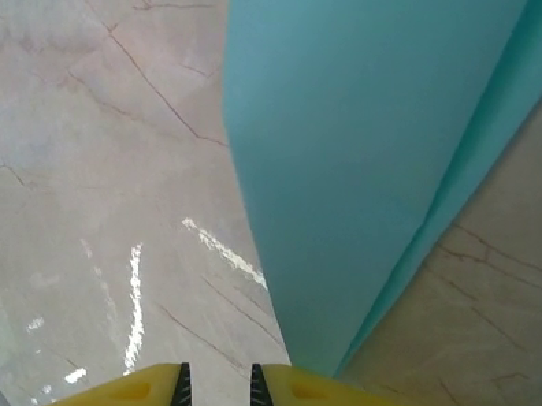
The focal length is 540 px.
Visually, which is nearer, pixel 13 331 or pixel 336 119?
pixel 336 119

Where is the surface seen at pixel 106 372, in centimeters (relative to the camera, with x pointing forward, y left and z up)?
(16.5, 5.2, -5.3)

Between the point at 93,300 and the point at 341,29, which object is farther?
the point at 93,300

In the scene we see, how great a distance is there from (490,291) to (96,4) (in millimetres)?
89

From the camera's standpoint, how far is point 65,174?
5.52 inches

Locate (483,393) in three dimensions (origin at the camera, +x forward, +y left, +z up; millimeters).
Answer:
(79, -29, -26)

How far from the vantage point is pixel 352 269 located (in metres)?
0.086

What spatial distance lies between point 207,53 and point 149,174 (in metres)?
0.034

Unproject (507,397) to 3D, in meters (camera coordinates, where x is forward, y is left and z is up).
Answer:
(0.077, -0.032, -0.026)

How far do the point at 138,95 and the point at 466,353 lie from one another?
75 millimetres

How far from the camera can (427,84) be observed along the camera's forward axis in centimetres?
6.8

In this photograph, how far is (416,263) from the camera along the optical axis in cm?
7.9

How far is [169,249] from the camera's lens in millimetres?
119

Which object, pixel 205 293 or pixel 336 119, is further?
pixel 205 293

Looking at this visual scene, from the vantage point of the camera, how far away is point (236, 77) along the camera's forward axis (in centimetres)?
8.8

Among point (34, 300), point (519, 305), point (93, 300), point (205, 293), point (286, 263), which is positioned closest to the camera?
point (519, 305)

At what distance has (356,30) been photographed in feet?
0.234

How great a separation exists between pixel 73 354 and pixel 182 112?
117 millimetres

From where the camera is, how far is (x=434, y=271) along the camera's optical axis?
0.253 feet

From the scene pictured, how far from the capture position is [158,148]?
0.109m

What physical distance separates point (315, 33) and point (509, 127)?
0.028 metres

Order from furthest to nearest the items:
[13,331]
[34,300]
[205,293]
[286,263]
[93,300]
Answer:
[13,331] > [34,300] > [93,300] > [205,293] > [286,263]

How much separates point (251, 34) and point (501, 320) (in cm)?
5.4
